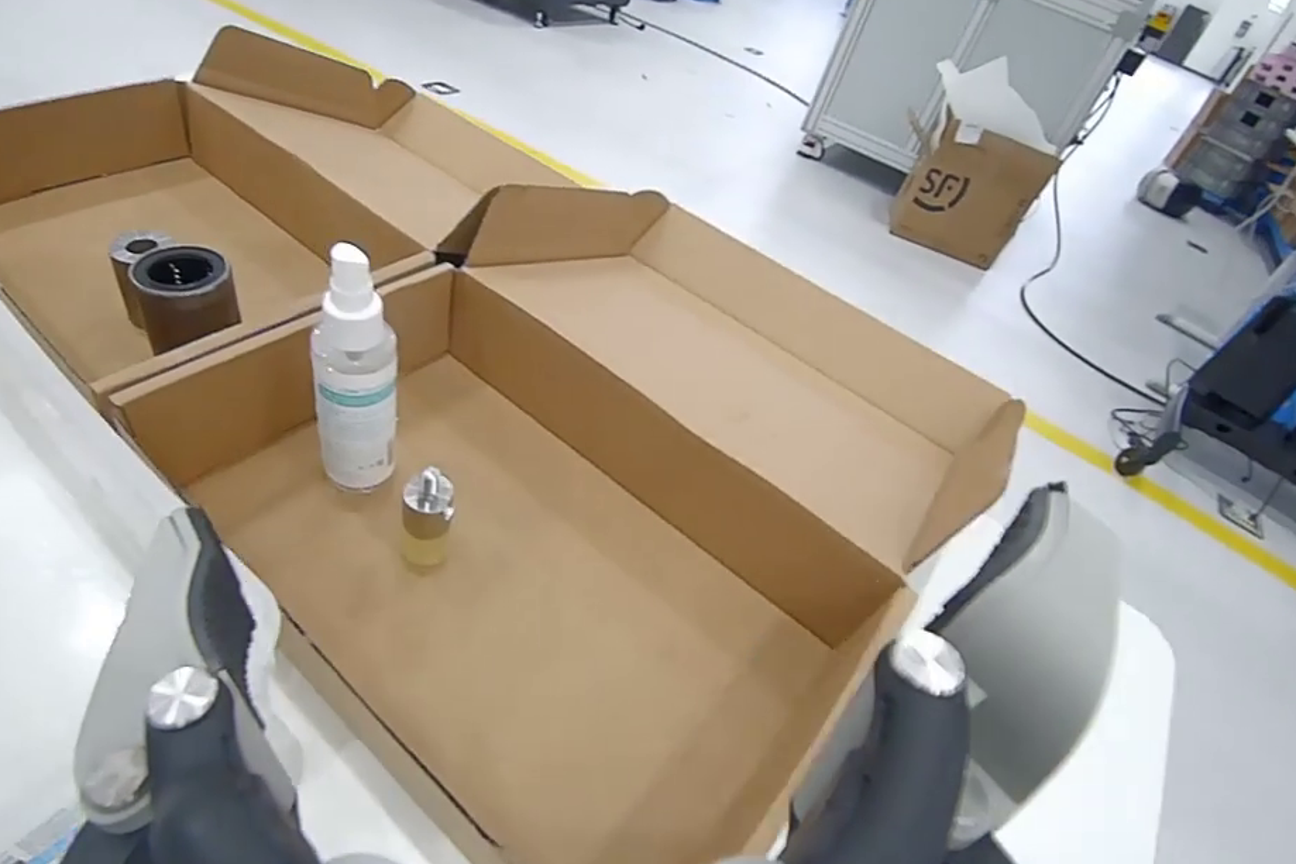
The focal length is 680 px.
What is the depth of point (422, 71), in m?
2.46
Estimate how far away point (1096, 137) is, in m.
3.71
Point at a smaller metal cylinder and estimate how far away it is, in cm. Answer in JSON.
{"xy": [130, 254], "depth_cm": 39.8}
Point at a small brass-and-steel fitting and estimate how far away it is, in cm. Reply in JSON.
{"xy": [428, 527], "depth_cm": 32.9}
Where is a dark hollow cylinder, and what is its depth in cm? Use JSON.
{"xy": [185, 302], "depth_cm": 35.7}
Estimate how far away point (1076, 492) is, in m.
1.42
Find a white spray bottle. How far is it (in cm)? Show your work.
Position in the image: (354, 384)
Opposite edges: (312, 367), (396, 367)
Size in pixels = 396 - 312 = 84 px
Physical size ≈ 3.8 cm
Distance from the camera = focal length * physical size / size in pixels = 680 * 3.8 / 84 = 30.8 cm
